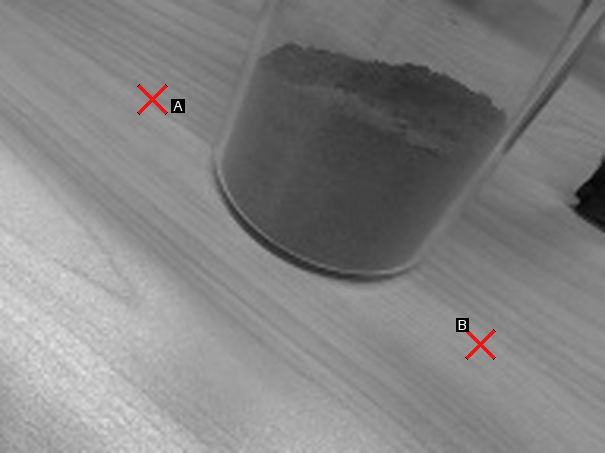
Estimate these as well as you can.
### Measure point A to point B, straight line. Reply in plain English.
Straight line: 9.9 cm.

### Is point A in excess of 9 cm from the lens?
yes

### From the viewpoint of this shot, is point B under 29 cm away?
yes

